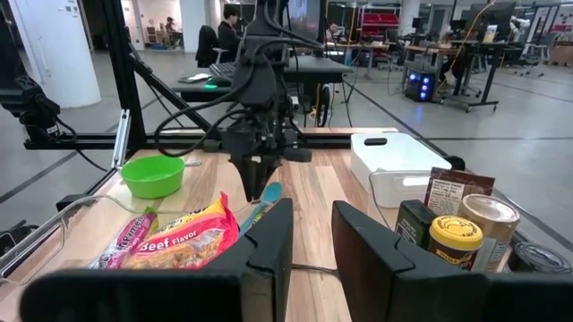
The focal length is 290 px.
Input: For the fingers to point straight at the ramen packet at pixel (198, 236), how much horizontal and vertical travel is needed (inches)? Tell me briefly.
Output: Move the gripper 3.8 inches left and 4.3 inches down.
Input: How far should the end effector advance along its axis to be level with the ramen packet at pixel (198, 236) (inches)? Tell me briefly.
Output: Still 5.5 inches.
